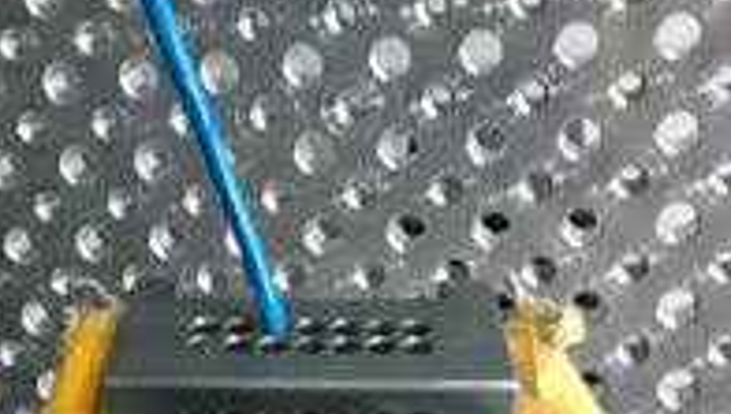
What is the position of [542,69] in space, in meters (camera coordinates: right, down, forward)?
(0.038, -0.029, 0.244)

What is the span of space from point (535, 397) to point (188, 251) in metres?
0.17

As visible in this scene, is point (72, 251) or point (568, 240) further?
point (72, 251)

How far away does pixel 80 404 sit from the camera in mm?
119

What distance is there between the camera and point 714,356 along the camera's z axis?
0.26m

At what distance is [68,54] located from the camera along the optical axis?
0.868 ft

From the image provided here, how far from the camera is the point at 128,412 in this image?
115mm

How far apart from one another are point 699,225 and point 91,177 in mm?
143

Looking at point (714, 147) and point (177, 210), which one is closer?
point (714, 147)

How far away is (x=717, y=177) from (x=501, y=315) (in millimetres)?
132

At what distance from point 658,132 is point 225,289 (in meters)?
0.11

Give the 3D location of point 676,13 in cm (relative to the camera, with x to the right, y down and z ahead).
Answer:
(6.3, -3.9, 23.6)

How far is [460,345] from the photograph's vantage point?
0.390 feet

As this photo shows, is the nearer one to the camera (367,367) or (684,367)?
(367,367)

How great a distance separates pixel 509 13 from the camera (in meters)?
0.24

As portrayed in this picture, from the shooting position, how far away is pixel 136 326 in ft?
0.41

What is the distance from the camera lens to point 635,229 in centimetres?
25.1

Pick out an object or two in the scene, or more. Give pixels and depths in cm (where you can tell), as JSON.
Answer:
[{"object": "perforated table", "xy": [729, 102], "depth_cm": 23.9}, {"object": "grey connector", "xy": [303, 400], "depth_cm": 11.3}, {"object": "blue cable", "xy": [184, 83]}]
